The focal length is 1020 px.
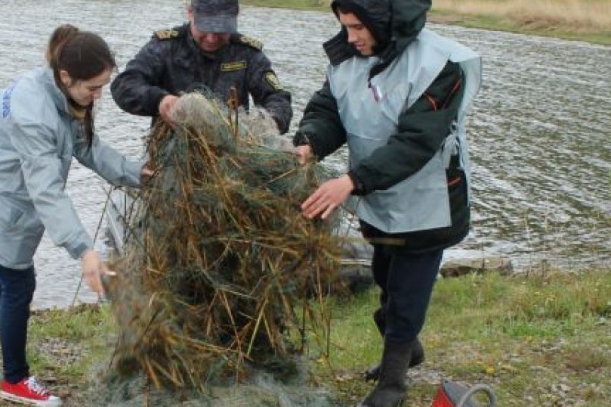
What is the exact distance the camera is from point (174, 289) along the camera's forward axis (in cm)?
512

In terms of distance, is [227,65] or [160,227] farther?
[227,65]

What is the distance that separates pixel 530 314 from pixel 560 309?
0.81 ft

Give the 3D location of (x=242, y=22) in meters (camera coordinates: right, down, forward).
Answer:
(-2.57, -7.41, 41.36)

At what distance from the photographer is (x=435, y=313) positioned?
30.8 feet

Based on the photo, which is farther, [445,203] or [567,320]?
[567,320]

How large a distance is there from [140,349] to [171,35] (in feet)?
6.86

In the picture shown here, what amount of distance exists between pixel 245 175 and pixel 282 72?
2278 centimetres

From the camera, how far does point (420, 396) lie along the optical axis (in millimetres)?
6274

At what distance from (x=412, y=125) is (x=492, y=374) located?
2.22m

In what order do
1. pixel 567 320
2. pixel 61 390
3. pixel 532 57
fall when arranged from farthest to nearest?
pixel 532 57
pixel 567 320
pixel 61 390

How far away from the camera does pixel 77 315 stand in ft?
29.1

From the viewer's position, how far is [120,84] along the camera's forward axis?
602 centimetres

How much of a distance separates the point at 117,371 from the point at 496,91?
70.4 ft

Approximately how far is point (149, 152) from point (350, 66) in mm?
1190

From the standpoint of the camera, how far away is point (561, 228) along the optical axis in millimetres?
14017

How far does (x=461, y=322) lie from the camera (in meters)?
8.79

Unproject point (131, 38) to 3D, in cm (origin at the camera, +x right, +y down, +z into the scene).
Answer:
(-597, -562, 3446)

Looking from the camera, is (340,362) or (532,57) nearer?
(340,362)

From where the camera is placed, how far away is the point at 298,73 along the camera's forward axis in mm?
27417

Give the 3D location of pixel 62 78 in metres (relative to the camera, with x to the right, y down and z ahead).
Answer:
(-1.26, -0.65, 5.19)

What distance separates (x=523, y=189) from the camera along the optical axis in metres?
16.3

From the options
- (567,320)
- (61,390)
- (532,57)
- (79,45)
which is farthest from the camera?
(532,57)
